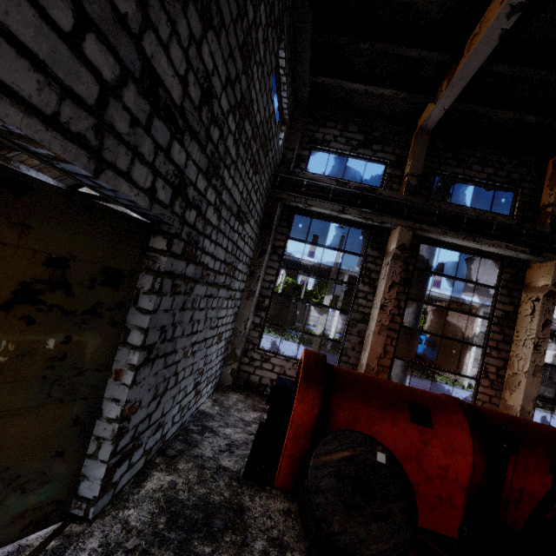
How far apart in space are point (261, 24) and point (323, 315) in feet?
50.3

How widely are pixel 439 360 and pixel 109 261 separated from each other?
37.3 metres

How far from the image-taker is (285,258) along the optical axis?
95.2 ft

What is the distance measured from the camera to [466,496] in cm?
480

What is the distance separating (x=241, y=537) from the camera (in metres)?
3.92

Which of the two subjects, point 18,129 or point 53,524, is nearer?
point 18,129

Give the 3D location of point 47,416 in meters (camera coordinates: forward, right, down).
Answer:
(3.10, -2.57, 1.54)

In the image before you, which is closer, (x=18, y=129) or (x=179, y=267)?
(x=18, y=129)

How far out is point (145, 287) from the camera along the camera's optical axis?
364 cm

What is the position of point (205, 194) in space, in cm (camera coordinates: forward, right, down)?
(432, -113, -130)

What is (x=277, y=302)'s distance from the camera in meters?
32.2

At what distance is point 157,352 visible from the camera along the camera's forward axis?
13.4ft

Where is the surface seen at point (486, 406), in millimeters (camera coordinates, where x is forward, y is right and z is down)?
(9008, 6770, 4152)

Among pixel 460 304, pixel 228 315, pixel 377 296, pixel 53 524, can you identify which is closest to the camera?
pixel 53 524

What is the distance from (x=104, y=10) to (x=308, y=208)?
7844mm

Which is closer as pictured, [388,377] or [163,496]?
[163,496]

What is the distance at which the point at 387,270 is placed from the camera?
8.94 meters

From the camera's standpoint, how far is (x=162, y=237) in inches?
145

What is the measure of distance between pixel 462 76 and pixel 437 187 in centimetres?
422

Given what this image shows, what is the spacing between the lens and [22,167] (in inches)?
128

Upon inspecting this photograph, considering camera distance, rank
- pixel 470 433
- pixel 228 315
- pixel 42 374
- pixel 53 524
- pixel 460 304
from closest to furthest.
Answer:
pixel 42 374, pixel 53 524, pixel 470 433, pixel 228 315, pixel 460 304

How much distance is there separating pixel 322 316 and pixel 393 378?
8.02m

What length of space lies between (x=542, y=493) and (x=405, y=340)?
18.9 feet
